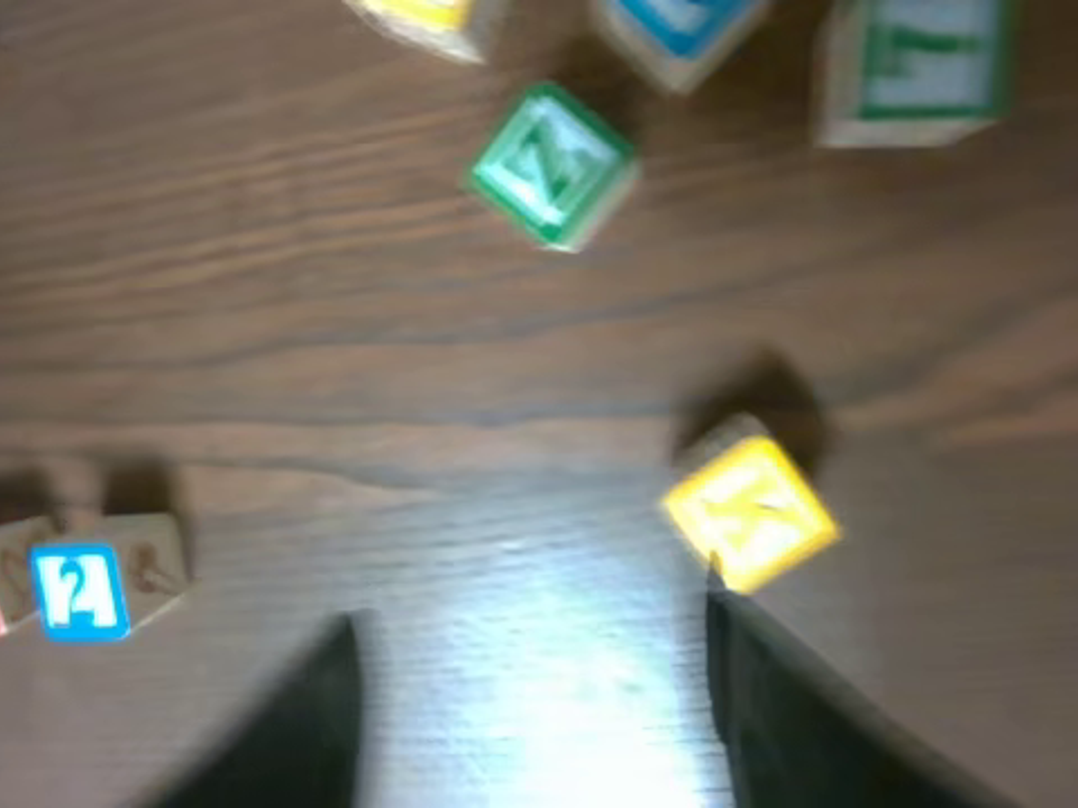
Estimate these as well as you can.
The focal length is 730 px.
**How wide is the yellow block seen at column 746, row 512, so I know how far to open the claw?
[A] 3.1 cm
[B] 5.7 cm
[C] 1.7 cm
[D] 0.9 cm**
A

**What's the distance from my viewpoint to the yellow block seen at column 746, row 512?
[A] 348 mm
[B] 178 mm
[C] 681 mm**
B

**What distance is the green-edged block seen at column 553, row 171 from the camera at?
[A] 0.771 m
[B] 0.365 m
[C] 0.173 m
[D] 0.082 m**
C

